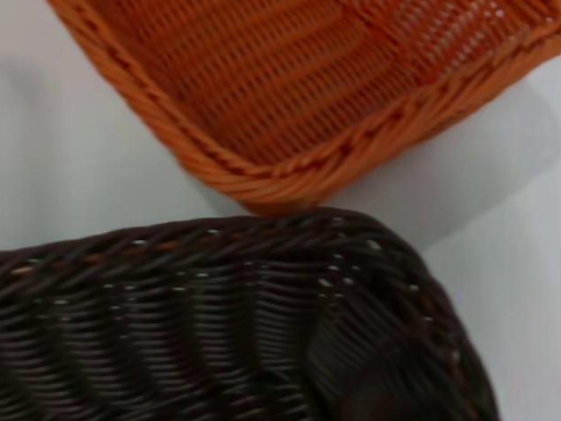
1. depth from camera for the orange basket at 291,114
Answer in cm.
Measured from the camera, the orange basket at 291,114 is 29.7 centimeters away.
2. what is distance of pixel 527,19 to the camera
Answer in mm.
Looking through the camera, pixel 527,19 is about 258 millimeters away.
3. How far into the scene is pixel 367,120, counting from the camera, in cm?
Pixel 367,120 is at a depth of 20.0 centimeters.
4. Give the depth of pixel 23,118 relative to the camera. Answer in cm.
Relative to the camera, pixel 23,118 sits at a depth of 29.9 centimeters.
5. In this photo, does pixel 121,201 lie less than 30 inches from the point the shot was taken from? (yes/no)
yes
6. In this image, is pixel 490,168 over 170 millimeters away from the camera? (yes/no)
yes
